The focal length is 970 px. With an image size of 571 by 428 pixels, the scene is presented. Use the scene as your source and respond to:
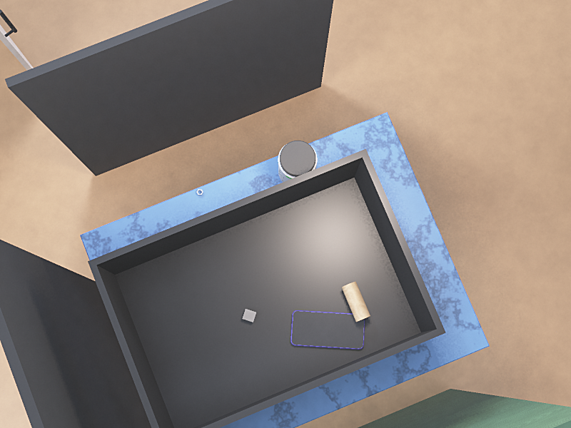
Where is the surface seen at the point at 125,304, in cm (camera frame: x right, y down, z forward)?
(-34.8, 19.8, 212.1)

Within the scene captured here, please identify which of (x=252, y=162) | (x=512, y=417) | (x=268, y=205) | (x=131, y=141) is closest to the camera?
(x=512, y=417)

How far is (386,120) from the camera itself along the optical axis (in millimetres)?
2201

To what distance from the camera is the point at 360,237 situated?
2.157 m

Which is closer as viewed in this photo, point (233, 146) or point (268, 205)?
point (268, 205)

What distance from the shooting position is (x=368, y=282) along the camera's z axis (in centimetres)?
214.2

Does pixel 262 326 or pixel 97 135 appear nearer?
pixel 262 326

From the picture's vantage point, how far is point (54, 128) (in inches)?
95.97

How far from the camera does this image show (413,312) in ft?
6.937

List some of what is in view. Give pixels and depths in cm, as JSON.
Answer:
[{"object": "phone", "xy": [327, 329], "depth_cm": 211.8}, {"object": "cylinder", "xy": [355, 301], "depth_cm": 209.4}]

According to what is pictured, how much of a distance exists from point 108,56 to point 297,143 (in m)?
0.461

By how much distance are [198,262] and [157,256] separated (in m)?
0.092

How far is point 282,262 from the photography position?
2148mm

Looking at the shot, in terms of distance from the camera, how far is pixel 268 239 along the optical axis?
2156 millimetres

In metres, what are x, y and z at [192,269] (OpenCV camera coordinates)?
(-0.205, 0.122, 2.145)

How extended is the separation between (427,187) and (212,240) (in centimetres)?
108.5

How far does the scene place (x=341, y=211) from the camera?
85.27 inches

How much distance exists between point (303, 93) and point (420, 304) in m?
1.260
